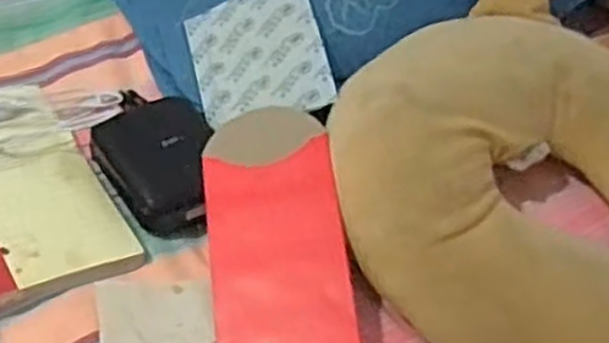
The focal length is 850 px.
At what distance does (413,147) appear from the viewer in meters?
0.568

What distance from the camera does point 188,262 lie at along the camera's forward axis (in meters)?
0.565

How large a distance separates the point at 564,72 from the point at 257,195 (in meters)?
0.242

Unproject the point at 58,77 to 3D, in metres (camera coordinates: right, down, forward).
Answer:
(-0.201, -0.076, 0.674)

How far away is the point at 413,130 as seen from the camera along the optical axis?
573 mm

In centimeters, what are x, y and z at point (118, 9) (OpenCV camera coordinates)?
(-16.3, -14.1, 72.7)

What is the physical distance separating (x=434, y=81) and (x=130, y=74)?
0.246 metres

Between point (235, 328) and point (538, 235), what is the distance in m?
0.194

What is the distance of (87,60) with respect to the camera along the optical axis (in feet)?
2.275

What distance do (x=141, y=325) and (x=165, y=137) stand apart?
144 millimetres

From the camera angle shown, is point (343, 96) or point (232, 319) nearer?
point (232, 319)

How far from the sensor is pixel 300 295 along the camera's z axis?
0.539 meters

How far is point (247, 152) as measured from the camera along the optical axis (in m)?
0.583

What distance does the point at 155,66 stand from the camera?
689 millimetres

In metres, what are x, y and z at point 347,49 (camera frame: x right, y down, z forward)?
(0.031, -0.091, 0.646)

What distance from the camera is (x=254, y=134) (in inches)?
23.22

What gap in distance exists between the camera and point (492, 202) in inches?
21.97

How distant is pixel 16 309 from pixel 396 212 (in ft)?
0.803

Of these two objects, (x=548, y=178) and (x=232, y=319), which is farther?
(x=548, y=178)

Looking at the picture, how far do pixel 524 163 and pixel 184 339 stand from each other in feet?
0.838
